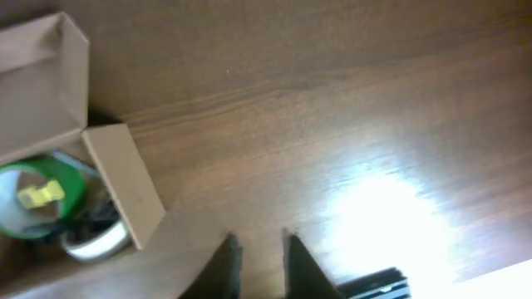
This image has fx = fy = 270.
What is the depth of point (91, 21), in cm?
32.9
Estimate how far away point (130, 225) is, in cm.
27.1
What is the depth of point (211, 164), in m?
0.374
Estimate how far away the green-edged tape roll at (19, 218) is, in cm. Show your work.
Actual size: about 10.2 cm
Edges: (43, 156), (43, 236)
Size in the image = 236 - 156 = 80 px
Depth = focal length * actual size / size in the image = 270 * 10.2 / 80 = 34.4 cm
